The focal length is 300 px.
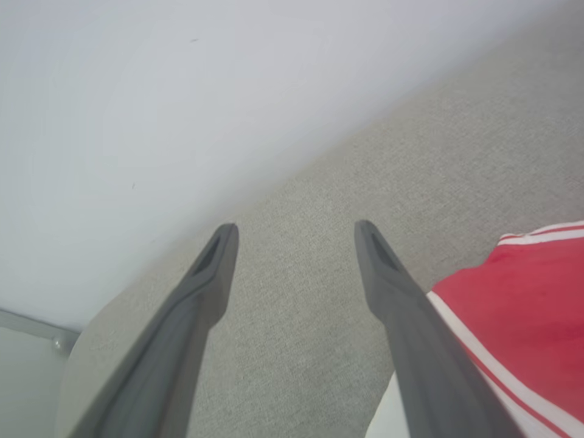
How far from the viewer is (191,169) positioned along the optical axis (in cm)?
50.1

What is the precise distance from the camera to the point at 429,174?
292mm

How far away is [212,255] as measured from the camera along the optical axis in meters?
0.10

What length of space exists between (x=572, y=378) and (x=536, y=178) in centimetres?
16.0

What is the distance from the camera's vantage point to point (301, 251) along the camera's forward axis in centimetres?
30.8

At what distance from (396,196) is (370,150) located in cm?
9.1

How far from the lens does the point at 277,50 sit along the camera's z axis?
16.70 inches

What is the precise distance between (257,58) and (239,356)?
0.39m

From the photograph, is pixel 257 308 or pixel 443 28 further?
pixel 443 28

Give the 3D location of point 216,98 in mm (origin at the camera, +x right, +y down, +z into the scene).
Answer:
(-111, -178, 442)

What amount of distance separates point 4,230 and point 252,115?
41.7cm

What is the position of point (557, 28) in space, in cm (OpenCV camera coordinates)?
(34.9, -25.1, 34.4)

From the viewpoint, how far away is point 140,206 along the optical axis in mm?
513

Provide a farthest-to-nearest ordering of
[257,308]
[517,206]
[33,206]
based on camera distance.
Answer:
1. [33,206]
2. [257,308]
3. [517,206]

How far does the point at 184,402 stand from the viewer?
0.229 ft

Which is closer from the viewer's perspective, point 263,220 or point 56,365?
point 263,220

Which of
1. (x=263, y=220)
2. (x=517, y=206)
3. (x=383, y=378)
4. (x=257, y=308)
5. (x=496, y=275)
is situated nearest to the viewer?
(x=496, y=275)

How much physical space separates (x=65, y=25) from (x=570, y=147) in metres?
0.54

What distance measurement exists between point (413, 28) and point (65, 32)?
490mm

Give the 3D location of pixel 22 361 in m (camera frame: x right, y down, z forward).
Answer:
(-0.472, 0.250, 0.535)

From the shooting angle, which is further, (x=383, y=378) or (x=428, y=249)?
(x=428, y=249)

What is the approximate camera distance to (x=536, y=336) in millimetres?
168

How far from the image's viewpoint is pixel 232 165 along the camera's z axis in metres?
0.52
